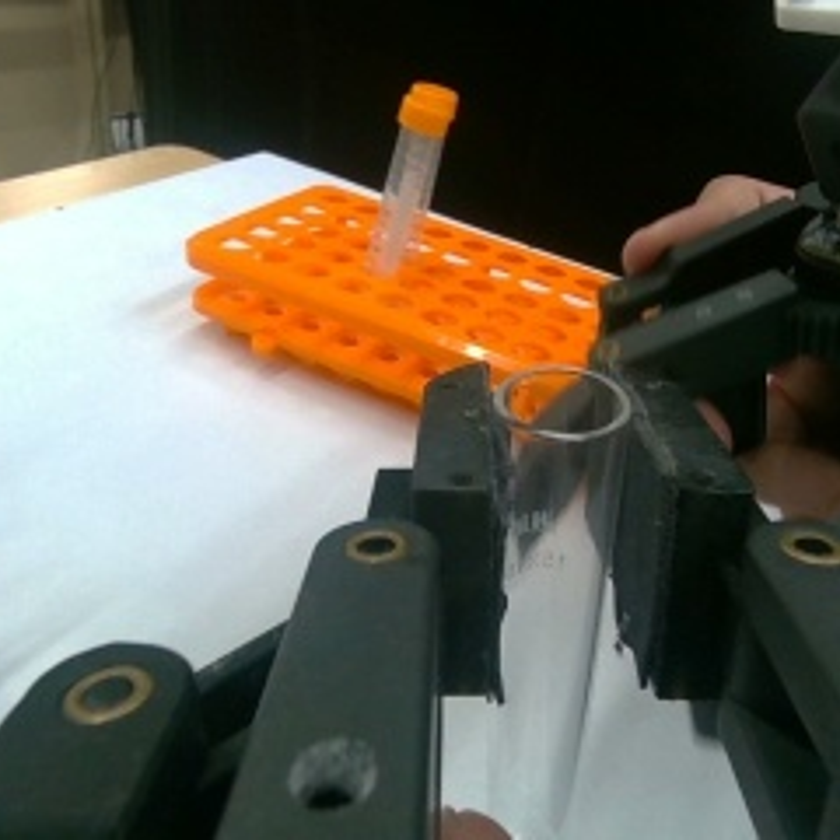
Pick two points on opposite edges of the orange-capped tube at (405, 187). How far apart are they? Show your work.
True size ≈ 8.8 cm
Edge pixels: (380, 275), (435, 84)
Apparent size = √((435 − 380)² + (275 − 84)²) = 199 px
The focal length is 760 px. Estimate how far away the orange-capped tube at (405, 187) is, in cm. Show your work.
Depth = focal length × true size ÷ apparent size = 760 × 8.8 ÷ 199 = 33.6 cm
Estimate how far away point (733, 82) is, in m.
0.971
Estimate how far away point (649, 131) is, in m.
1.052
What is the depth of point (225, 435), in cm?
32.6
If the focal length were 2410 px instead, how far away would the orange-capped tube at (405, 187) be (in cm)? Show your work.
Depth = focal length × true size ÷ apparent size = 2410 × 8.8 ÷ 199 = 106.6 cm
